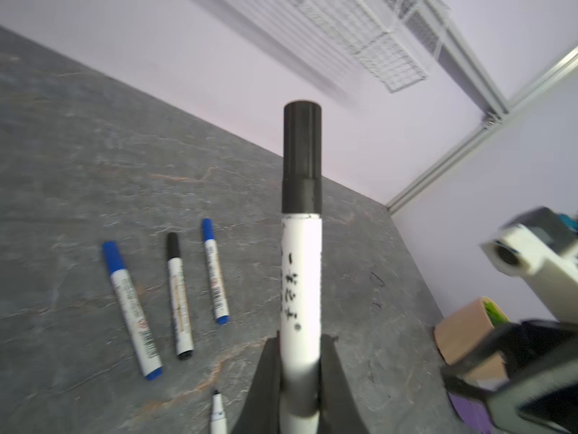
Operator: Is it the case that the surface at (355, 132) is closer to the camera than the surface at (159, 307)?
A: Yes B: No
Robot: B: No
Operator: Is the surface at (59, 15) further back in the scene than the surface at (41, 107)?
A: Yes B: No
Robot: A: Yes
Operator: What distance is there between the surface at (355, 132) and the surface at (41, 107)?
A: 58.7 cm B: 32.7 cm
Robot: A: 58.7 cm
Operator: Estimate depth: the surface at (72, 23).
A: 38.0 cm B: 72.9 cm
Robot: A: 38.0 cm
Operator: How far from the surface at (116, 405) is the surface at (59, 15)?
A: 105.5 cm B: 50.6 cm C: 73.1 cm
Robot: B: 50.6 cm
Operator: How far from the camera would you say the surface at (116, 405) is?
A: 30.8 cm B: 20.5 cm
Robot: B: 20.5 cm
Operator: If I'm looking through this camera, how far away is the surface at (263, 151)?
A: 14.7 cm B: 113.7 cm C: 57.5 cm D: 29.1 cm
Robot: C: 57.5 cm
